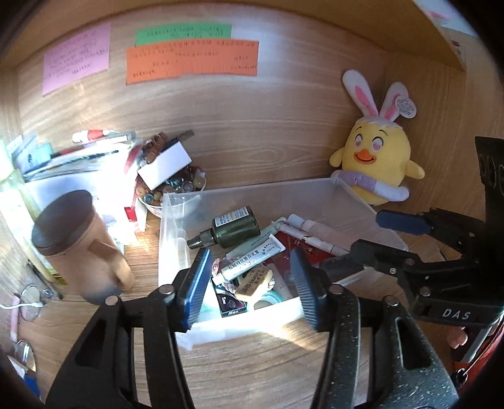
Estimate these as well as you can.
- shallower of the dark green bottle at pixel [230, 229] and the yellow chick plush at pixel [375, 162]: The dark green bottle
